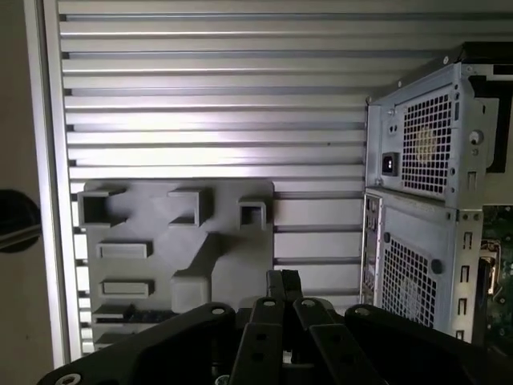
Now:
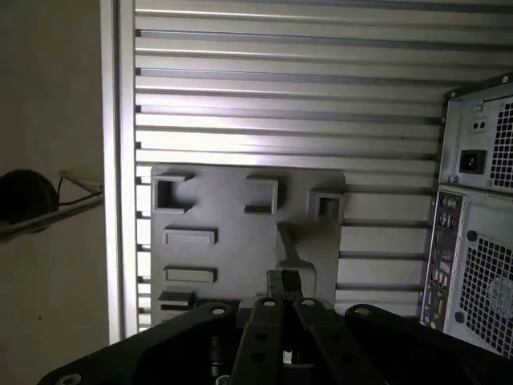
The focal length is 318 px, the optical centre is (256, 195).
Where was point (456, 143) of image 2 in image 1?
[379, 146]
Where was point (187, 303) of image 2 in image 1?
[122, 316]
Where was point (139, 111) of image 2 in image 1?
[71, 130]
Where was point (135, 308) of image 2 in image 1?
[78, 322]
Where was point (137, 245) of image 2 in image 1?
[76, 259]
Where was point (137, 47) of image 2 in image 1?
[64, 69]
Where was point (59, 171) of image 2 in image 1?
hidden
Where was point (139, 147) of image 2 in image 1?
[74, 165]
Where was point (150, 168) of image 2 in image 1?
[83, 184]
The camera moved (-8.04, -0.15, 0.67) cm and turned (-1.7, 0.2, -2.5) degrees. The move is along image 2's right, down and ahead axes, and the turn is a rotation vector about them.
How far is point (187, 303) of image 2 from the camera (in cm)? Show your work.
Match in image 1: (122, 316)
Lens distortion: small
Without the rotation = (122, 316) rotated by (1.7, -0.2, 2.5) degrees = (117, 300)
Parallax in x = 117 - 187 = -70 px
Pixels from centre = 117 - 256 = -139 px
Depth = (focal length · move right - pixels from centre · move ahead) / parallax = (318 · (-8.04) - (-139) · 0.67) / (-70) = (-2556.72 - (-93.13)) / (-70) = -2463.59 / (-70) = 35.2 cm
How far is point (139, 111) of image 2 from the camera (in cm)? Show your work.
Match in image 1: (71, 130)
Lens distortion: small
Without the rotation = (71, 130) rotated by (1.7, -0.2, 2.5) degrees = (71, 112)
Parallax in x = 71 - 139 = -68 px
Pixels from centre = 71 - 256 = -185 px
Depth = (focal length · move right - pixels from centre · move ahead) / parallax = (318 · (-8.04) - (-185) · 0.67) / (-68) = (-2556.72 - (-123.95)) / (-68) = -2432.77 / (-68) = 35.8 cm
